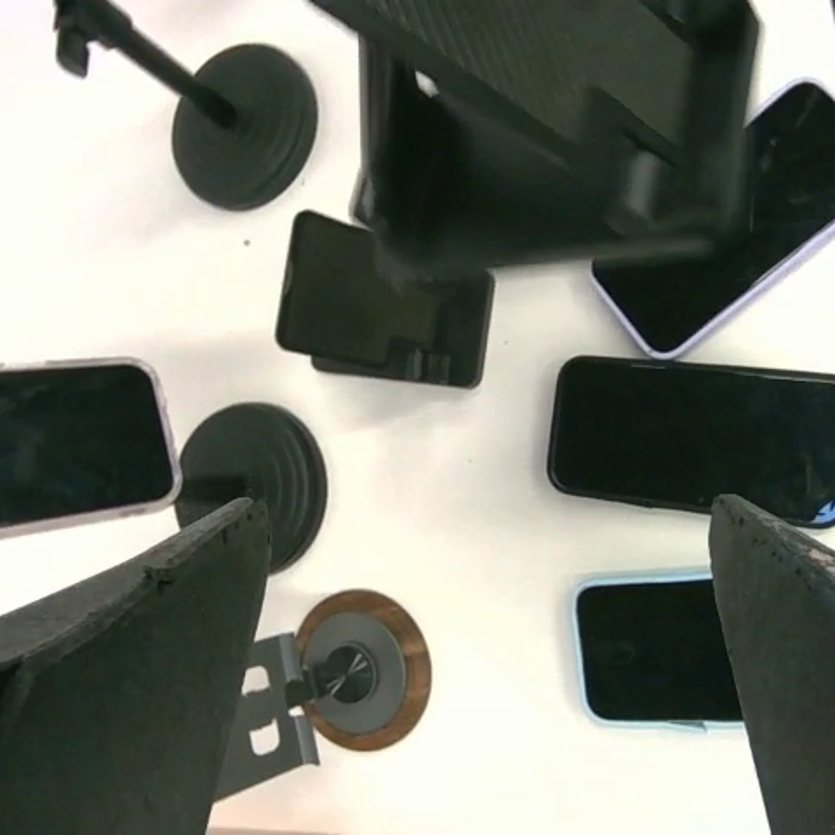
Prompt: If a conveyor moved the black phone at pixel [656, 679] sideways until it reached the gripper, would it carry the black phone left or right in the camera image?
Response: left

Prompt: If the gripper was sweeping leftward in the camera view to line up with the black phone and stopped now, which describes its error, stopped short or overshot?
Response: overshot

